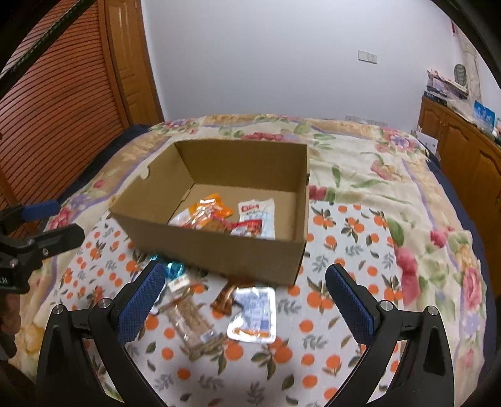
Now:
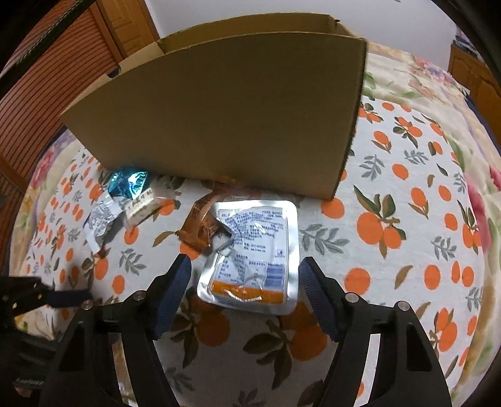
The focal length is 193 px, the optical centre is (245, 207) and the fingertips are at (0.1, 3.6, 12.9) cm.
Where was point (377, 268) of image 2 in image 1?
[317, 319]
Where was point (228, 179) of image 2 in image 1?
[236, 275]
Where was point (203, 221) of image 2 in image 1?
[227, 300]
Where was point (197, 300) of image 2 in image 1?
[226, 338]
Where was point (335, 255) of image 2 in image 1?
[294, 314]
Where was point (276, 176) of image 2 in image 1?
[264, 277]
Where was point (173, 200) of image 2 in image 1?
[203, 284]
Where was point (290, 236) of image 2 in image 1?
[271, 306]
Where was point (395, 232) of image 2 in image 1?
[329, 301]
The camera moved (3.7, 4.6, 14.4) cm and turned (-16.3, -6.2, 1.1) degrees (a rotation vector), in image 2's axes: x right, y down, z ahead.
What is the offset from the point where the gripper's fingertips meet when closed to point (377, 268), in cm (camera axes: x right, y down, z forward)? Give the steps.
Same point in image 1: (317, 319)
Lens distortion: too large to triangulate
Depth by eye: about 11.4 cm
Right of the camera: about 9.9 cm
Down from the camera: about 4.5 cm
Offset = (right, down, depth) - fingertips = (9.9, 4.5, 11.4) - (0.1, 3.6, 12.9) = (9.8, 0.9, -1.5) cm
Between the fingers? no
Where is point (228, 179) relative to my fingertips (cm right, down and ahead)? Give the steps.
Same point in image 1: (236, 275)
Lens distortion: too large to triangulate
Depth by eye: about 16.8 cm
Right of the camera = (x - centre x) * depth / focal length = (228 - 245) * 16.8 / 193 = -1.5 cm
Down from the camera = (y - centre y) * depth / focal length = (179 - 207) * 16.8 / 193 = -2.4 cm
Offset = (right, down, depth) - fingertips = (-1.5, -2.4, 16.8) - (0.1, 3.6, 12.9) = (-1.6, -6.0, 3.9) cm
Between the fingers? no
